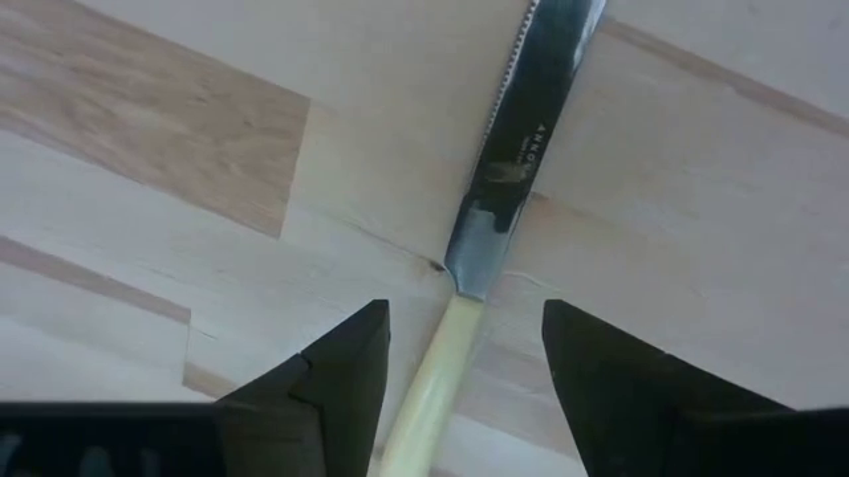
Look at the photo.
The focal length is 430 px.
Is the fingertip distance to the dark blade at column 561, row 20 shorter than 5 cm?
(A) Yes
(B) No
B
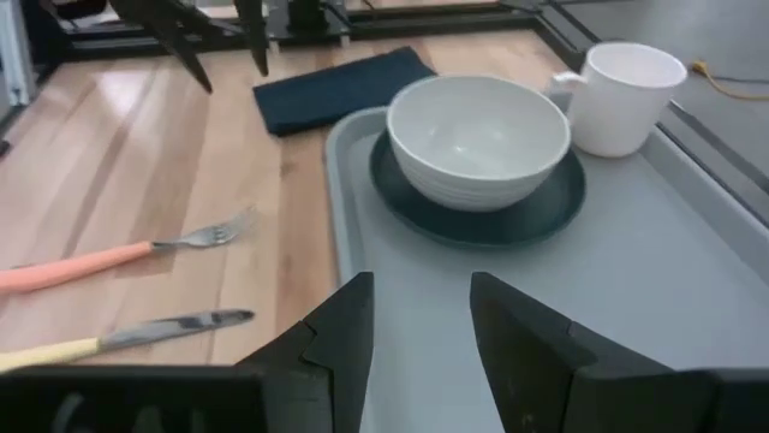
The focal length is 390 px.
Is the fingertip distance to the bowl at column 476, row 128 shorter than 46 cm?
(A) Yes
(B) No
A
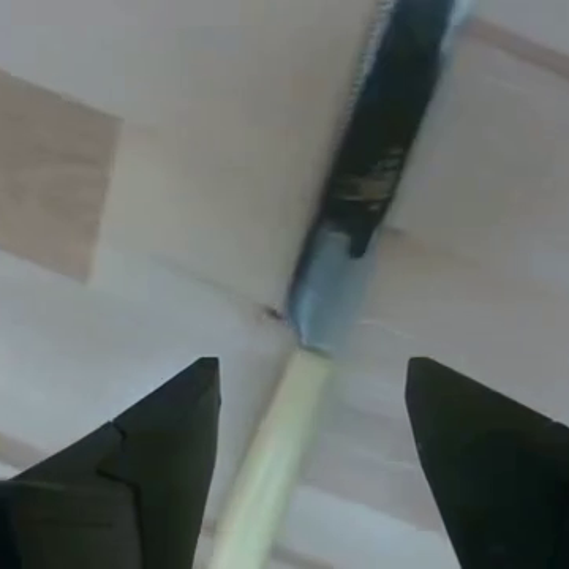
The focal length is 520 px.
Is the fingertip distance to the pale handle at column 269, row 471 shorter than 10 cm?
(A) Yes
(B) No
A
